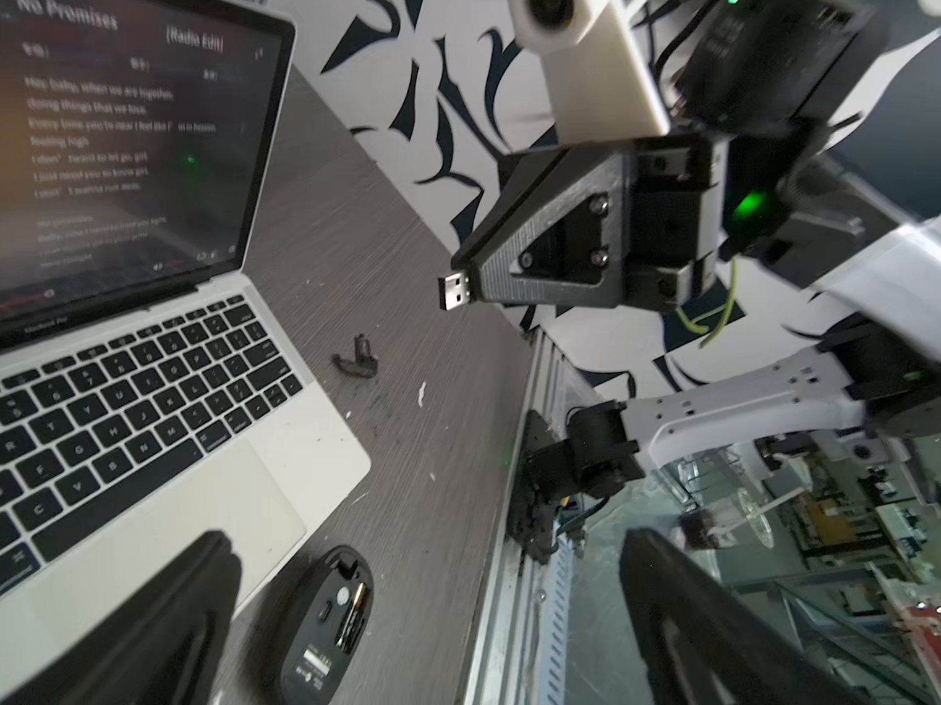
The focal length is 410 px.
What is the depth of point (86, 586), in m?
0.231
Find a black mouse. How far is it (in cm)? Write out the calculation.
Pixel: (328, 626)
Edge pixels: (284, 611), (357, 645)
Span in the image = sqrt((357 - 284)**2 + (645 - 611)**2) = 81 px
Real span ~ 5.8 cm
Distance from the camera = focal length * real span / span in the image = 410 * 5.8 / 81 = 29.4 cm
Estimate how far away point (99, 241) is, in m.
0.260
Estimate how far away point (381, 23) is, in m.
0.671
